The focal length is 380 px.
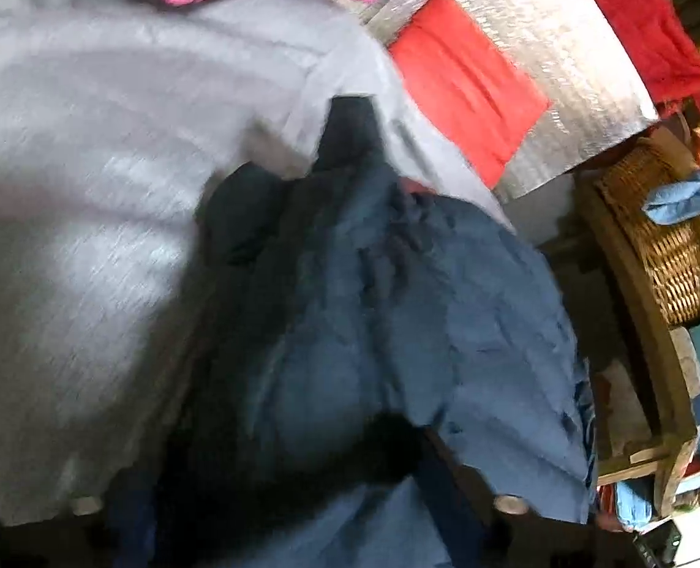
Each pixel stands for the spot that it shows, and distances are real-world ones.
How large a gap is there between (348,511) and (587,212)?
1.064 meters

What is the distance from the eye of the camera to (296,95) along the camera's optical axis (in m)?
0.338

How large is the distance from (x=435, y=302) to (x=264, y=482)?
97mm

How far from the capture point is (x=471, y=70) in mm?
700

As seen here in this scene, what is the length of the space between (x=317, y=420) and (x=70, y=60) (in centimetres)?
24.9

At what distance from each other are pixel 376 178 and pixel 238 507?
14.2cm

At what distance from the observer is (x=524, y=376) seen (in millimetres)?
188

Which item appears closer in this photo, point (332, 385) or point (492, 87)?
point (332, 385)

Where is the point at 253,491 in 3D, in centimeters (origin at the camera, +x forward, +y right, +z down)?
(9.2, -2.6, 5.9)

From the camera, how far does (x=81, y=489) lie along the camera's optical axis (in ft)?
0.278

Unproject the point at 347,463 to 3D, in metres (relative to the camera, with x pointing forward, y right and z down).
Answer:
(0.102, 0.000, 0.053)

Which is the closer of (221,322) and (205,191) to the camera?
(221,322)

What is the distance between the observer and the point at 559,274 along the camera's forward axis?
1.138m

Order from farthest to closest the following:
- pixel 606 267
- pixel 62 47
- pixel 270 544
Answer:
1. pixel 606 267
2. pixel 62 47
3. pixel 270 544

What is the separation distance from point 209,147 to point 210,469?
0.182 meters

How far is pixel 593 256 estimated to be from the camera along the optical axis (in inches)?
39.08

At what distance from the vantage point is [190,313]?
14.7cm

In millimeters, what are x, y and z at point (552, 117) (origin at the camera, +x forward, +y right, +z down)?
(840, 557, -460)

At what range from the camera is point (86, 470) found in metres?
0.089

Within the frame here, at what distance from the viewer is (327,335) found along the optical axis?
0.119 m

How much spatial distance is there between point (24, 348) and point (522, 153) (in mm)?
1103

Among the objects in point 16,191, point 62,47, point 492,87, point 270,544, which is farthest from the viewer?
point 492,87

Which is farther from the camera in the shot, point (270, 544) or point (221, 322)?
point (221, 322)
